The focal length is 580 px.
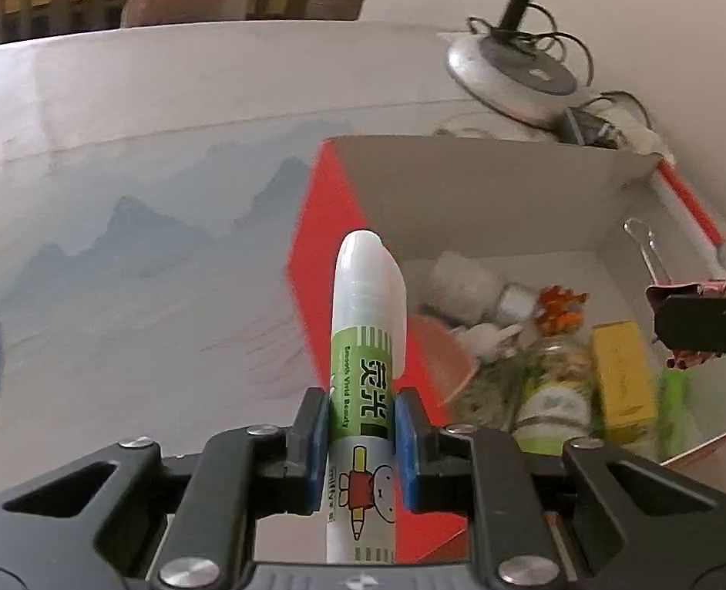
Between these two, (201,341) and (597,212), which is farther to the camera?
(597,212)

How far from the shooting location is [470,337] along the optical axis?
333 millimetres

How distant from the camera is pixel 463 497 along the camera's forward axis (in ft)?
0.310

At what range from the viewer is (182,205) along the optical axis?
0.384m

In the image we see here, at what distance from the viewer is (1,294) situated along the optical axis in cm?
30.0

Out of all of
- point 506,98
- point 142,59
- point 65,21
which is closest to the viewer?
point 142,59

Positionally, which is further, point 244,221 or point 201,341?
point 244,221

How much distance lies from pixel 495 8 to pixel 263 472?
0.965 metres

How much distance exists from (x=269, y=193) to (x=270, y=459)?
33.3cm

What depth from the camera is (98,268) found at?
333 millimetres

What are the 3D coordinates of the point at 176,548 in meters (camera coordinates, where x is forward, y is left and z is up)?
(0.065, 0.023, -0.032)

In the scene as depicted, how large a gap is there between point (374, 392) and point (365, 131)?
0.393 m

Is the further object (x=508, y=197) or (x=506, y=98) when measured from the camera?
(x=506, y=98)

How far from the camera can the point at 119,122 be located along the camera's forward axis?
41.9 cm

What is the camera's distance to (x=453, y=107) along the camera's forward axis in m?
0.566

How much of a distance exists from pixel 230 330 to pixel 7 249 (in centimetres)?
15.7

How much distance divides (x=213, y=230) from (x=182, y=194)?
0.131ft

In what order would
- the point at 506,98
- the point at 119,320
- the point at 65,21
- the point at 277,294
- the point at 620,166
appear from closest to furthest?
the point at 119,320 < the point at 277,294 < the point at 620,166 < the point at 506,98 < the point at 65,21

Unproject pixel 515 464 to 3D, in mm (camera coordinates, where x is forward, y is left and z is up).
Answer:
(90, -25, -28)

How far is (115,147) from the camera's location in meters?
0.400

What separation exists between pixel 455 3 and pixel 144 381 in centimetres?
91.2

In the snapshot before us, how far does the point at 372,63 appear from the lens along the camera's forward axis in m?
0.577

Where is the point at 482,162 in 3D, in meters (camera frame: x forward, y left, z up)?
(0.348, -0.074, 0.082)
